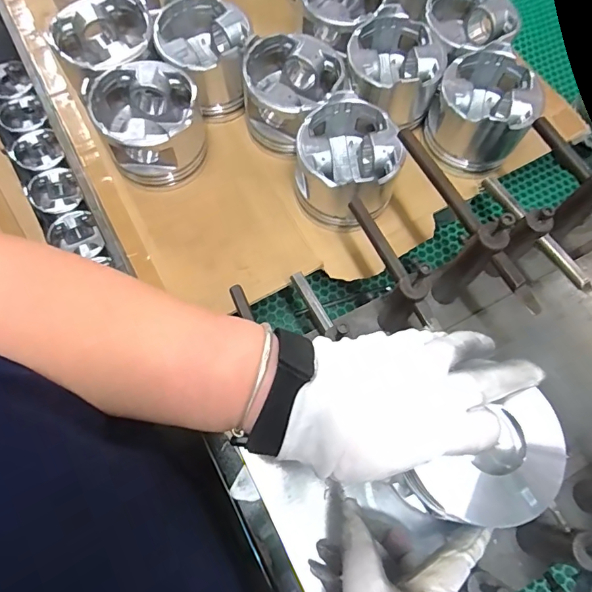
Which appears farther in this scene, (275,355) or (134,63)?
(134,63)

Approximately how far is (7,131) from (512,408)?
42.31 inches

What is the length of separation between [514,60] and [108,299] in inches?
18.32

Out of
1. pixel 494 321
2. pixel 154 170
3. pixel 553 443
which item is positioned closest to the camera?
pixel 553 443

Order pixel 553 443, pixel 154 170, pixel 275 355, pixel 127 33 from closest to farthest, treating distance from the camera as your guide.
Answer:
pixel 275 355
pixel 553 443
pixel 154 170
pixel 127 33

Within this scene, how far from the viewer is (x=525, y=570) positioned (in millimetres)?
338

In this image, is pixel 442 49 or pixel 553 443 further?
pixel 442 49

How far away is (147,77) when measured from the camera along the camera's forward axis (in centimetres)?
44.5

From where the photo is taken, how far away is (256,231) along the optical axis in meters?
0.463

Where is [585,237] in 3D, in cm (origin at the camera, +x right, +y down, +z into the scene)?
(30.1, -6.1, 46.2)

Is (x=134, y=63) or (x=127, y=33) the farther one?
(x=127, y=33)

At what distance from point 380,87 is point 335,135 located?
0.063 m

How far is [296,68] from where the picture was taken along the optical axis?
1.589 ft

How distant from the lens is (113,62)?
1.492 feet

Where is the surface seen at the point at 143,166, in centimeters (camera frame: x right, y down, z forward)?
(-15.6, -13.2, 45.1)

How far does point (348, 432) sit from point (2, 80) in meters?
1.179

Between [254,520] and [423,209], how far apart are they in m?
0.373

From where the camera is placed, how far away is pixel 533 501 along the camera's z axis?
26.5 cm

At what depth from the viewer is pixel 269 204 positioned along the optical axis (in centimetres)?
47.4

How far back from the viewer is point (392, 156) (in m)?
0.417

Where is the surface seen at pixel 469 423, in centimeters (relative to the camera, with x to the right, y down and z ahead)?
(10.0, 7.4, 25.7)

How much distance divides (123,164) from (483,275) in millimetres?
377

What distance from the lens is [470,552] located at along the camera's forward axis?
28.4 cm
